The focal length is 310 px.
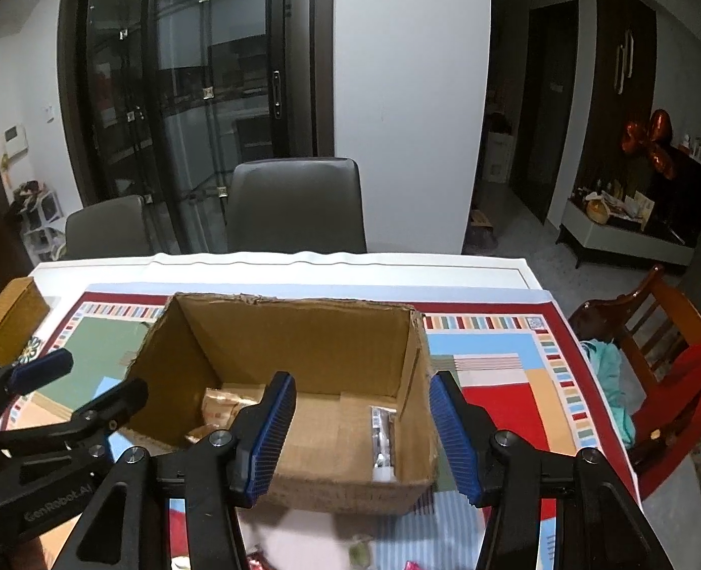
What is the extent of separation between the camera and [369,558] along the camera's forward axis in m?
0.201

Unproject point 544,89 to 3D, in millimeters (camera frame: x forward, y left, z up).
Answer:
(2074, -1787, 1854)

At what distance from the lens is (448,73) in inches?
37.31

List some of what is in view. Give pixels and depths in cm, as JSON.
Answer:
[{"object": "silver packet", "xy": [383, 438], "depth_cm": 28.3}]

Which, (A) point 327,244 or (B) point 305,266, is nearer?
(B) point 305,266

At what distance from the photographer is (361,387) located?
1.086ft

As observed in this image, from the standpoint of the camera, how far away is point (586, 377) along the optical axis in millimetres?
344

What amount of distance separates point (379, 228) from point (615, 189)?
1.988m

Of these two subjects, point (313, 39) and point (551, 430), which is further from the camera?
point (313, 39)

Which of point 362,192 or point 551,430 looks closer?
point 551,430

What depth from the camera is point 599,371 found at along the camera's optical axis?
0.504 meters

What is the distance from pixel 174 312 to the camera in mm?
269

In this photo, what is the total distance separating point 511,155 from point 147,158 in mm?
3356

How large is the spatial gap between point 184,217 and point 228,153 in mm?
486

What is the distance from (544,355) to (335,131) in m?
1.093

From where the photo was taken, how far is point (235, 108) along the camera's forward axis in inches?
46.61

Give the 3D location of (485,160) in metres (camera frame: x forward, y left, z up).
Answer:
(2.988, -1.458, 1.376)

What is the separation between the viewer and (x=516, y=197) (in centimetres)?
289.1
